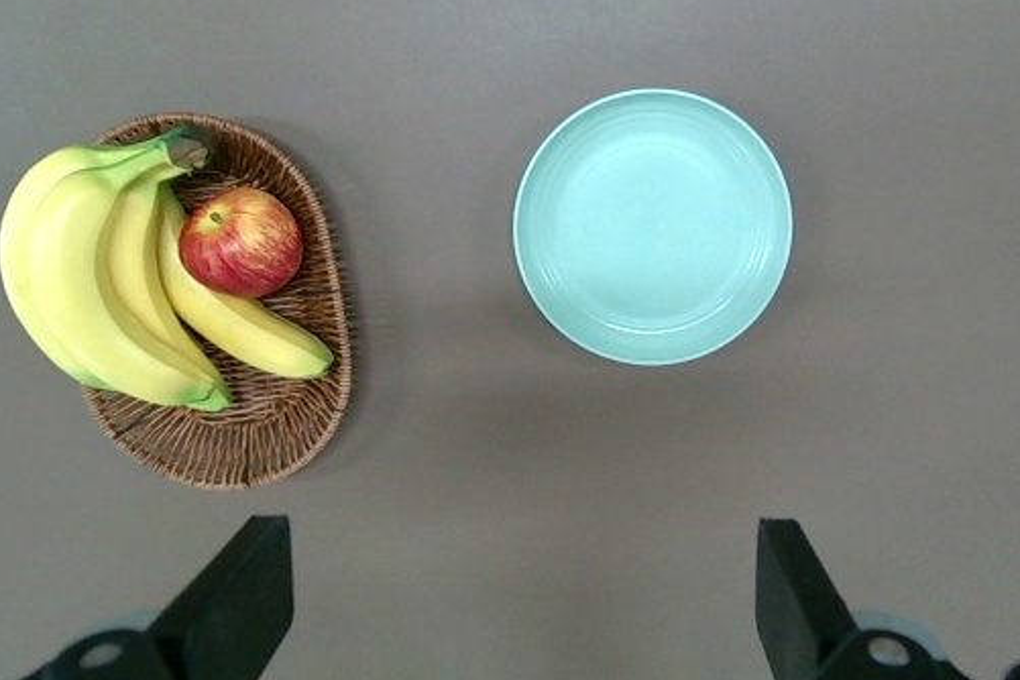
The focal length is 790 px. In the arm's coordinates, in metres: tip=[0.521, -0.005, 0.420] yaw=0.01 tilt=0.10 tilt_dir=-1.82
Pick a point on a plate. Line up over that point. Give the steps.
Plate: pixel (654, 202)
Spot straight below the gripper: (577, 214)
Error right in the image ≈ 0.056 m
Error up in the image ≈ 0.008 m
Image right, in the arm's axes = (cos(yaw), sin(yaw)) = (cos(0.01), sin(0.01)) = (1.000, 0.010)
Image up, in the arm's axes = (-sin(yaw), cos(yaw)) = (-0.010, 1.000)
Move = error right * image right + error up * image up = 0.056 * (1.000, 0.010) + 0.008 * (-0.010, 1.000) = (0.056, 0.009) m
New position = tip + move = (0.521, -0.005) + (0.056, 0.009) = (0.577, 0.004) m
Distance to move = sqrt(0.056^2 + 0.009^2) = 0.057 m
Already lined up (within 0.02 m)? 0.057 >= 0.02, so no
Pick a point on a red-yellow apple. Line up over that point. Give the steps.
Red-yellow apple: pixel (241, 239)
Spot straight below the gripper: (577, 214)
Error right in the image ≈ -0.221 m
Error up in the image ≈ -0.002 m
Image right, in the arm's axes = (cos(yaw), sin(yaw)) = (cos(0.01), sin(0.01)) = (1.000, 0.010)
Image up, in the arm's axes = (-sin(yaw), cos(yaw)) = (-0.010, 1.000)
Move = error right * image right + error up * image up = -0.221 * (1.000, 0.010) + (-0.002) * (-0.010, 1.000) = (-0.221, -0.004) m
New position = tip + move = (0.521, -0.005) + (-0.221, -0.004) = (0.300, -0.009) m
Distance to move = sqrt((-0.221)^2 + (-0.004)^2) = 0.221 m
Already lined up (within 0.02 m)? 0.221 >= 0.02, so no
